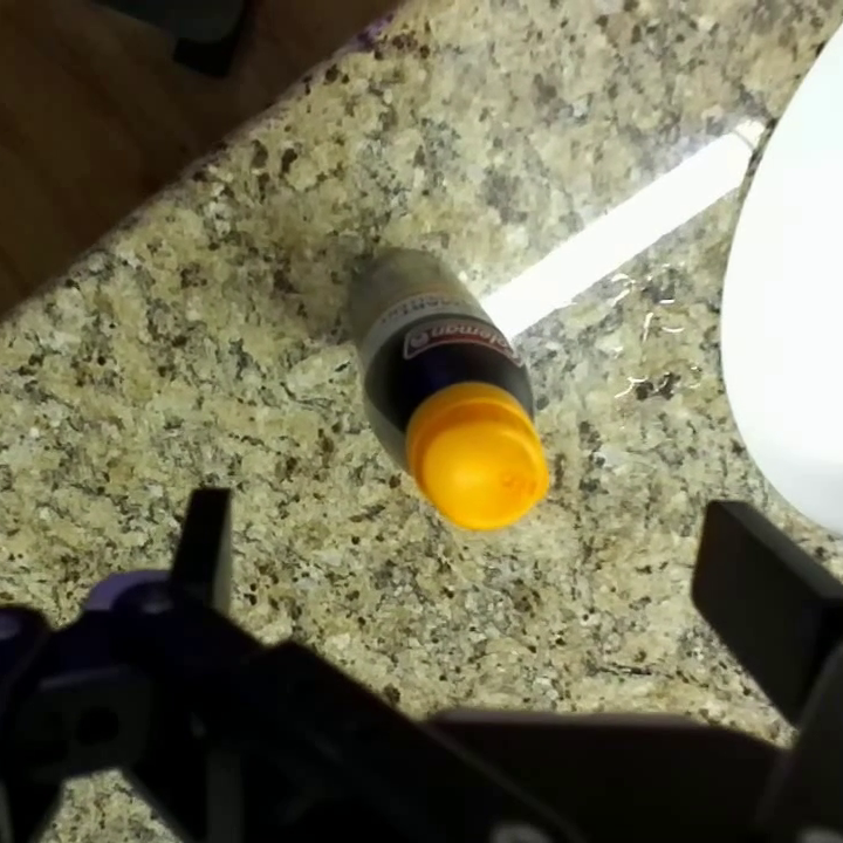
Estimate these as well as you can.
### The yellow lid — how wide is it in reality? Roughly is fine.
About 3 cm.

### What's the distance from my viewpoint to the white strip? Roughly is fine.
About 38 cm.

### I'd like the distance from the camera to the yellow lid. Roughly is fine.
About 21 cm.

